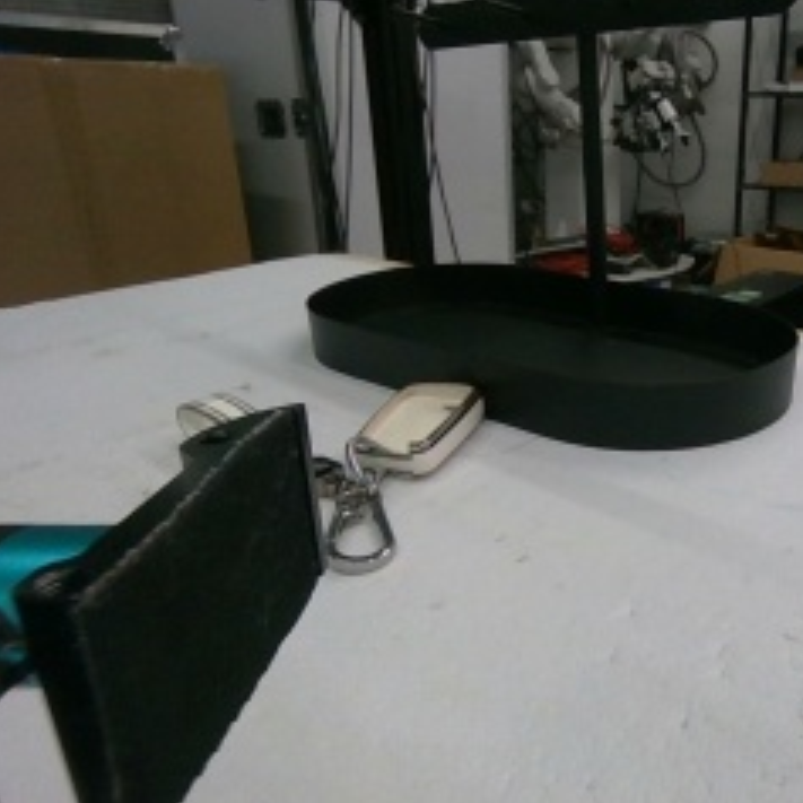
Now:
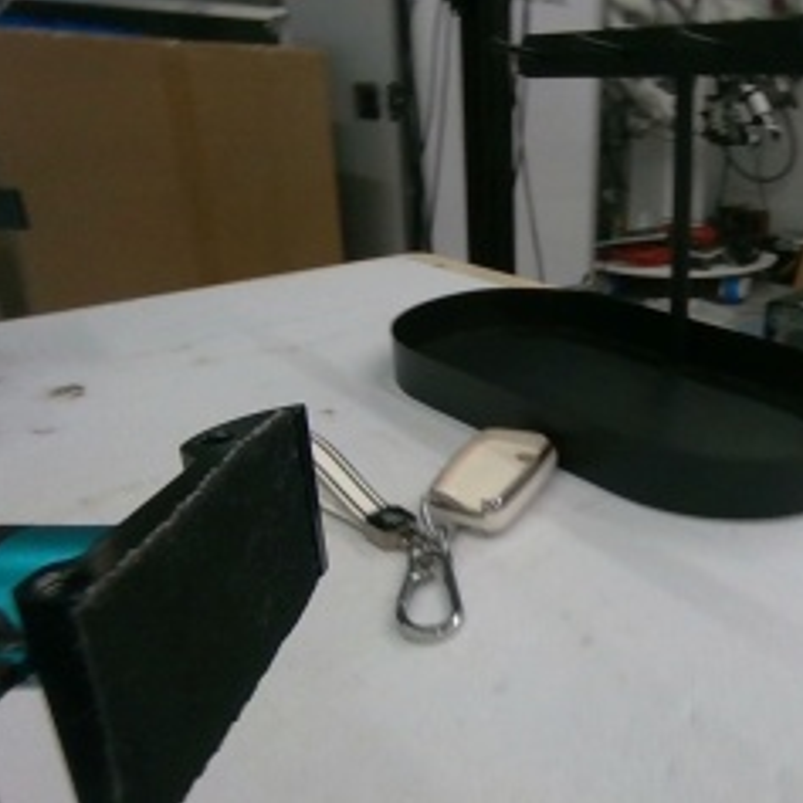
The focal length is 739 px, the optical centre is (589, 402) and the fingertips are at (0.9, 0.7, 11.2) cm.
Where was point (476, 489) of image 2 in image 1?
[402, 435]
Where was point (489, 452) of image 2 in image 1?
[414, 406]
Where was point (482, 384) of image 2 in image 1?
[405, 344]
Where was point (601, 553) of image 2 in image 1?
[533, 486]
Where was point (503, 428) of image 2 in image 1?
[427, 383]
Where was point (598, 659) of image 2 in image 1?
[534, 572]
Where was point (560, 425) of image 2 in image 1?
[486, 374]
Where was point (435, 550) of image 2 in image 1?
[363, 492]
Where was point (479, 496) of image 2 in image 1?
[406, 440]
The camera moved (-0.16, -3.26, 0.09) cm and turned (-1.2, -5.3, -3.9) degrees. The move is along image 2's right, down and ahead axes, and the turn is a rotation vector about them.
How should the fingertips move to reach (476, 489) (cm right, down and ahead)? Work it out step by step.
Match in image 1: (402, 435)
Lens distortion: small
Without the rotation = (402, 435) rotated by (1.2, 5.3, 3.9) degrees = (472, 409)
Shift in y = 409 - 489 = -80 px
Pixels from centre = 409 - 402 = 7 px
Depth = (focal length · move down - pixels from centre · move ahead) / shift = (739 · (-3.26) - 7 · 0.09) / (-80) = (-2409.14 - 0.63) / (-80) = -2409.77 / (-80) = 30.1 cm
Right of the camera = (x - centre x) · depth / focal length = (476 - 589) · 30.1 / 739 = -4.6 cm
Down from the camera = (y - centre y) · depth / focal length = (489 - 402) · 30.1 / 739 = 3.5 cm
Offset = (right, down, depth) - fingertips = (-4.6, 3.5, 30.1) - (0.9, 0.7, 11.2) = (-5.5, 2.8, 18.9) cm
If I closed now, would that point be between the fingertips? no
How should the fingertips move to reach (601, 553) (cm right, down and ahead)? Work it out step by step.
Match in image 1: (533, 486)
Lens distortion: small
Without the rotation = (533, 486) rotated by (1.2, 5.3, 3.9) degrees = (596, 468)
Shift in y = 468 - 553 = -85 px
Pixels from centre = 468 - 402 = 66 px
Depth = (focal length · move down - pixels from centre · move ahead) / shift = (739 · (-3.26) - 66 · 0.09) / (-85) = (-2409.14 - 5.94) / (-85) = -2415.08 / (-85) = 28.4 cm
Right of the camera = (x - centre x) · depth / focal length = (601 - 589) · 28.4 / 739 = 0.5 cm
Down from the camera = (y - centre y) · depth / focal length = (553 - 402) · 28.4 / 739 = 5.8 cm
Offset = (right, down, depth) - fingertips = (0.5, 5.8, 28.4) - (0.9, 0.7, 11.2) = (-0.4, 5.1, 17.2) cm
If I closed now, would that point be between the fingertips? no
